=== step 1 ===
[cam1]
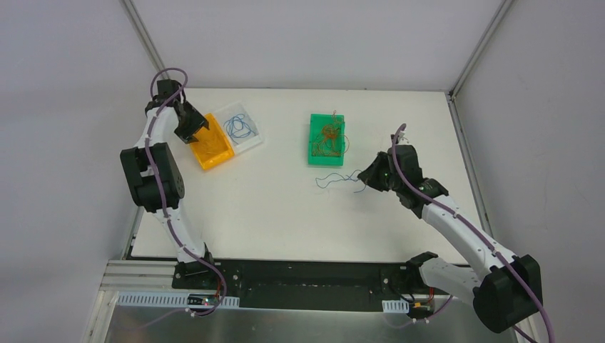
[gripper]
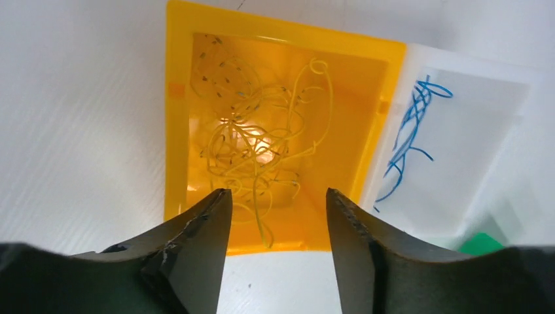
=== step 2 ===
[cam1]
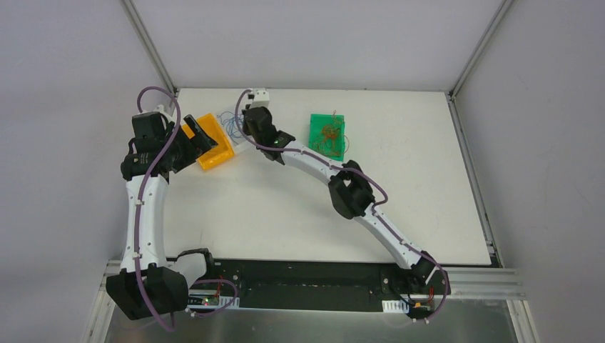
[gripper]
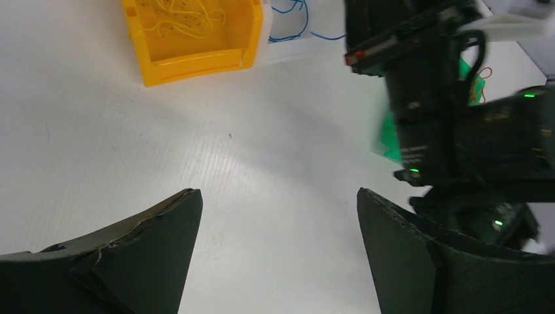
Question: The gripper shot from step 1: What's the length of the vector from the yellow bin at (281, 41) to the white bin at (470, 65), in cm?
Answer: Close to 12.0 centimeters.

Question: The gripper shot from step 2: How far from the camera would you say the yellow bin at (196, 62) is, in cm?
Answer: The yellow bin at (196, 62) sits about 28.7 centimeters away.

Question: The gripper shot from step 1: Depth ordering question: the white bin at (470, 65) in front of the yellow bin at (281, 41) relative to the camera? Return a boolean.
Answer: false

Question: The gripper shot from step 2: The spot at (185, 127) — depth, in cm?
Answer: 33.0 centimeters or so.

